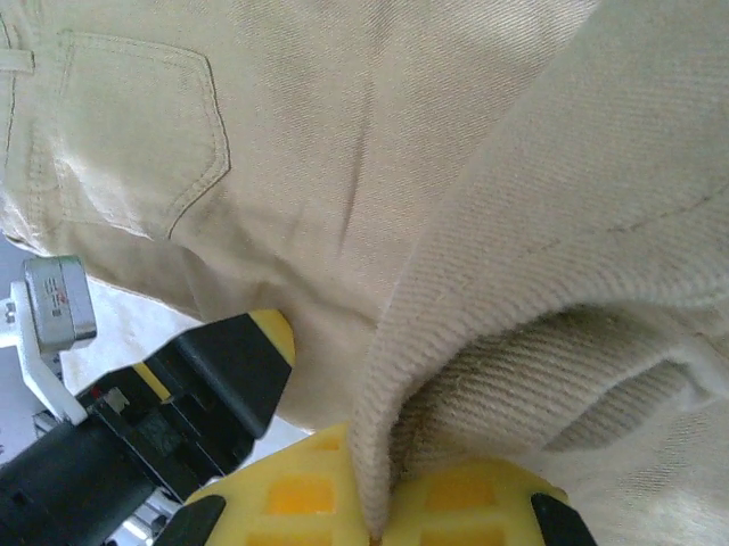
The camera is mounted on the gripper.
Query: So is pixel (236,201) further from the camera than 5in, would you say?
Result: yes
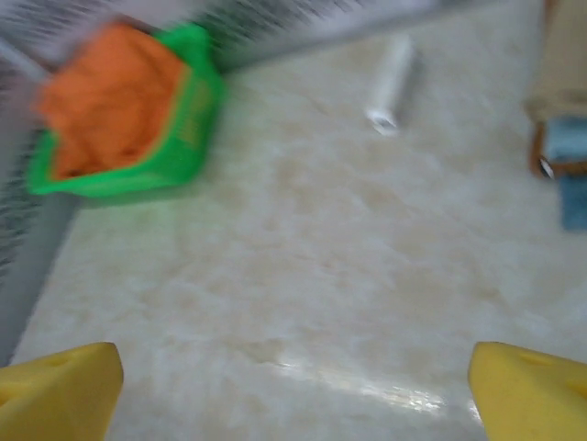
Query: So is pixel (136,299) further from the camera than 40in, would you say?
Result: no
